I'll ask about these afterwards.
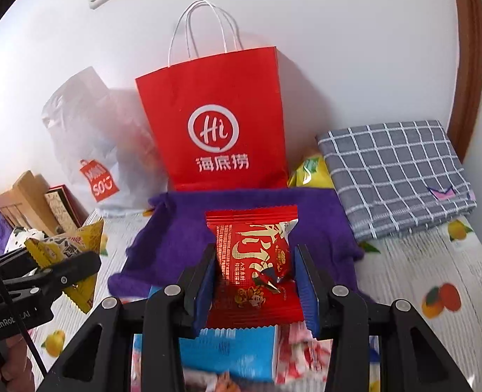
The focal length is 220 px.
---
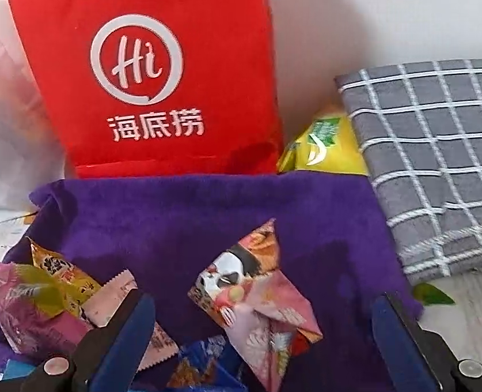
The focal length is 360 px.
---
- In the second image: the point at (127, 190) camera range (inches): 14
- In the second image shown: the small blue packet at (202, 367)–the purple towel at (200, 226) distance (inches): 6
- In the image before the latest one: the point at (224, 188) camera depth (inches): 16
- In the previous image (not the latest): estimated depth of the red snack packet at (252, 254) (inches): 4
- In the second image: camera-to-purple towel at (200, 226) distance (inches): 13
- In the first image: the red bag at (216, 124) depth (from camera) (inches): 13
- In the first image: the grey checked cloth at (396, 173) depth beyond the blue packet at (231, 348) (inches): 6
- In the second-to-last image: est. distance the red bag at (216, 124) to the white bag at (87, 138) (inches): 10
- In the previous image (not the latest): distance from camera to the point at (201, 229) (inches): 15
